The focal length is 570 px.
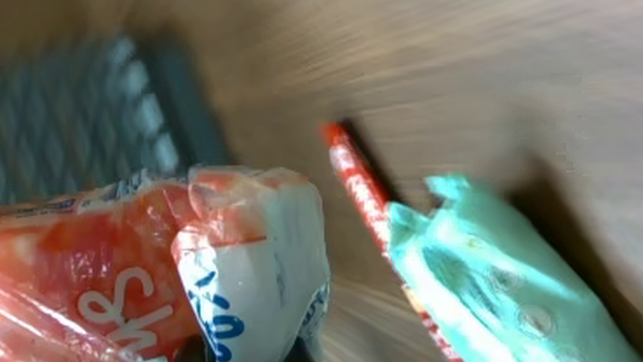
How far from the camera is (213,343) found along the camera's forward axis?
0.08 m

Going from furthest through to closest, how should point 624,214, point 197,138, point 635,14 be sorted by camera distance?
1. point 197,138
2. point 624,214
3. point 635,14

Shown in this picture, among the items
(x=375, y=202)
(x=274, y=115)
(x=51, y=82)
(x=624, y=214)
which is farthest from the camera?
(x=51, y=82)

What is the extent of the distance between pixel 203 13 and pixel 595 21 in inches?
12.29

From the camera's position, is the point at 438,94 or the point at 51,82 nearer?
the point at 438,94

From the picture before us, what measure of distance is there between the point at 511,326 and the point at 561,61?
98 mm

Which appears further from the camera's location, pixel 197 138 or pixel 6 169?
pixel 197 138

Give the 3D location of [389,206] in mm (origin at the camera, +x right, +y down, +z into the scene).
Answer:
(32, 12, 287)

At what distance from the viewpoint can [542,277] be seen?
8.56 inches

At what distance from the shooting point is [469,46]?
0.23 meters

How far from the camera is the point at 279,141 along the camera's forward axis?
0.40 meters

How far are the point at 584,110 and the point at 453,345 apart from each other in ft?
0.37

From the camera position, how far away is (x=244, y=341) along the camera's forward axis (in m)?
0.08

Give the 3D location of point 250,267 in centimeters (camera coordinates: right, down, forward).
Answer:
(-1.0, 1.2, 7.9)

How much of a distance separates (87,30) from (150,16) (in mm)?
294

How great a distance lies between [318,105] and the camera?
33.7 centimetres

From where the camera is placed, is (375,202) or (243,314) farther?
(375,202)

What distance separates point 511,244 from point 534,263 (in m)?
0.01

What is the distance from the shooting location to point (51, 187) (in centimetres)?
41.7

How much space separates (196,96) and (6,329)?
417 millimetres

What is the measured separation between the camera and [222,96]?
45.6cm

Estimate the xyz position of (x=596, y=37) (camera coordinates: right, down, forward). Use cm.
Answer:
(8.4, -4.5, 18.4)

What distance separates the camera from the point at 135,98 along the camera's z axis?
459mm
